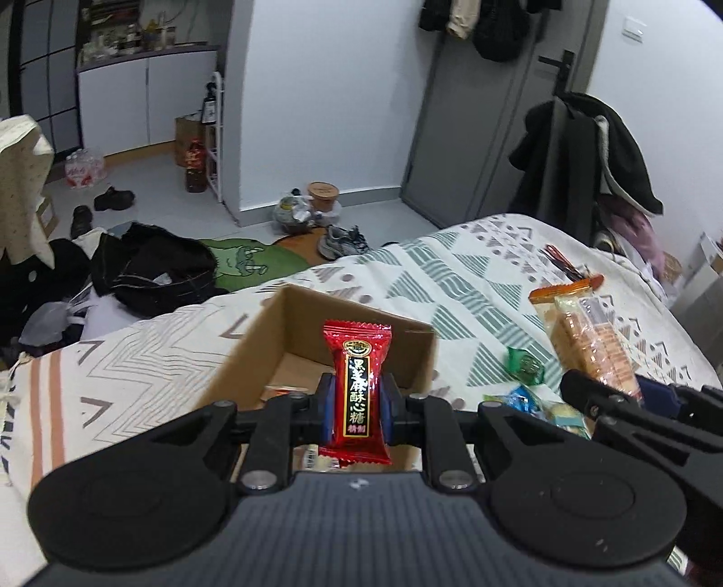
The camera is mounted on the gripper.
Q: For this image, determine the depth of the red candy at (357, 389).
A: Roughly 142mm from the viewpoint.
Q: Give me the range from the camera to the patterned bedspread at (452, 280).
A: Depth: 527mm.
Q: From where the camera sits, does the point at (234, 319) lie nearer than the open cardboard box at (253, 348)? (yes/no)
A: No.
Q: Along the viewing direction, how far away is the point at (141, 59)?
A: It's roughly 1393mm from the lens.
